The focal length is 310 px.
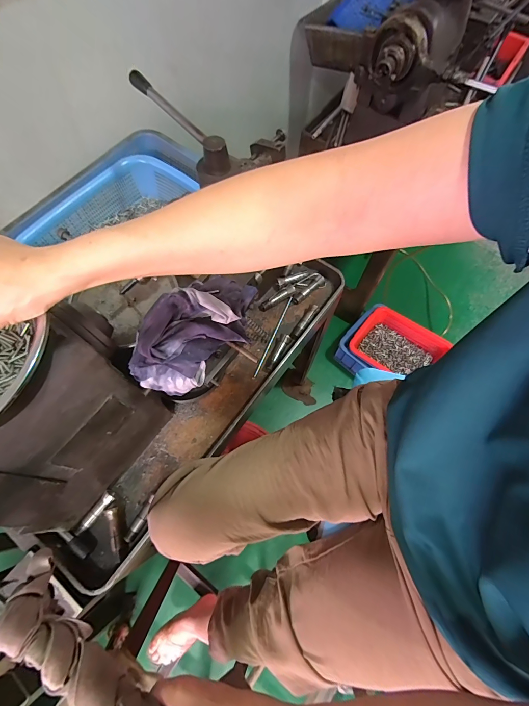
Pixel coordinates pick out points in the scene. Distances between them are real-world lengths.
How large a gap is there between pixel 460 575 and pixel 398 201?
1.067 feet

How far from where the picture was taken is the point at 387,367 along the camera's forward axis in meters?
1.184

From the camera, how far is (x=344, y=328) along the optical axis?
1371 mm

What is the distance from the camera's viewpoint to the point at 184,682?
26.7 centimetres

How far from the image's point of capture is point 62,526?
455 mm

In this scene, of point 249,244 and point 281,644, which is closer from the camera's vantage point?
point 249,244

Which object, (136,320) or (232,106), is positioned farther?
(232,106)

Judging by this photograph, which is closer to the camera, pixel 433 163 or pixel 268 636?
pixel 433 163

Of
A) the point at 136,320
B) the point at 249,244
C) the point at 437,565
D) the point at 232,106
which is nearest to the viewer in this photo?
the point at 249,244

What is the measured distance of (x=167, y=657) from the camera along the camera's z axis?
2.645 feet

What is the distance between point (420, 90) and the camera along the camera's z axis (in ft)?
1.897

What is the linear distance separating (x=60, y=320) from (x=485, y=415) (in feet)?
1.307

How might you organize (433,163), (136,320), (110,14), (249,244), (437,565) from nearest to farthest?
(433,163), (249,244), (437,565), (136,320), (110,14)

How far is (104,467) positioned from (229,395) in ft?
0.746

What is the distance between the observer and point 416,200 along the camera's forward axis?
0.188 meters

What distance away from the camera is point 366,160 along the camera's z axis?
19.7 centimetres

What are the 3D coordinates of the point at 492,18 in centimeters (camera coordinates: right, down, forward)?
(49.2, -72.4, 66.7)

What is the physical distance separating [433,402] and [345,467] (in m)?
0.158

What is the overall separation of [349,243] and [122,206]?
2.020 ft

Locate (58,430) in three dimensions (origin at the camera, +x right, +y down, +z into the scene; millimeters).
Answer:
(-230, 86, 344)

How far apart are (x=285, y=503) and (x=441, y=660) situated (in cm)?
22.3

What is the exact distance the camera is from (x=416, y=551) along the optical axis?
12.12 inches

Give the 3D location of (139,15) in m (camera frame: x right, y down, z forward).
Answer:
(-0.244, -0.660, 0.603)
